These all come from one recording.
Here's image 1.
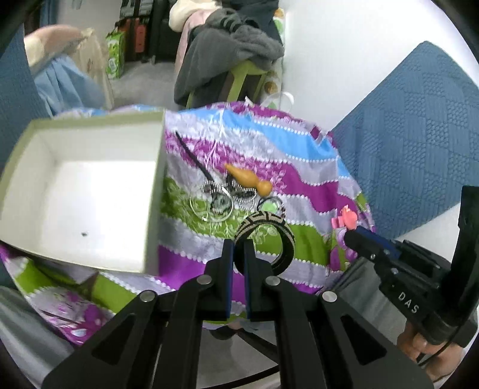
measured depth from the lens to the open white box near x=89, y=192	21.9 cm.
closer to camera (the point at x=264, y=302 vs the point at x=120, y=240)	The point at x=264, y=302.
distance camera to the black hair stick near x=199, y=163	29.1 cm.
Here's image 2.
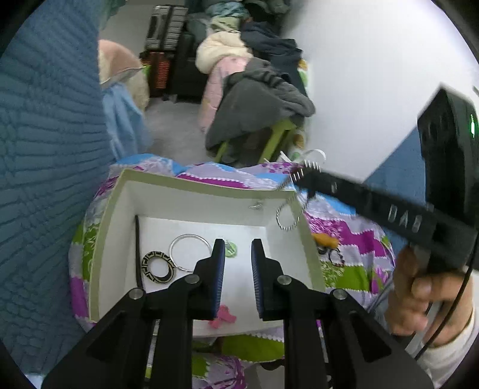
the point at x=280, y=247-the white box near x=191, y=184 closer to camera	The white box near x=191, y=184.
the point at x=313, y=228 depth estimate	38.6 cm.
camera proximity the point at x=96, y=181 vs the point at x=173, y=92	The point at x=96, y=181.
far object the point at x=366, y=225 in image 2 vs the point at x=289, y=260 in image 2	The point at x=366, y=225 in image 2.
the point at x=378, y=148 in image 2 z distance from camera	52.1 cm.
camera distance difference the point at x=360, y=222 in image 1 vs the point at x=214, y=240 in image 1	11.4 cm.
